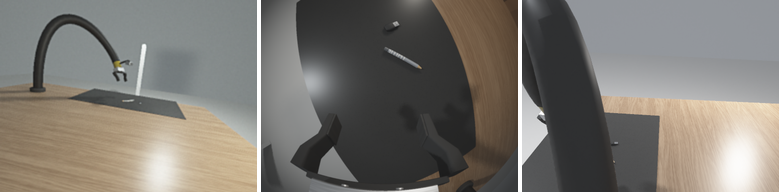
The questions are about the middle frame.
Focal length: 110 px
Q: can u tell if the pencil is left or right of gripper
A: right
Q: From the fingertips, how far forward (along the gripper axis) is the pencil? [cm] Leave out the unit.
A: 14.6
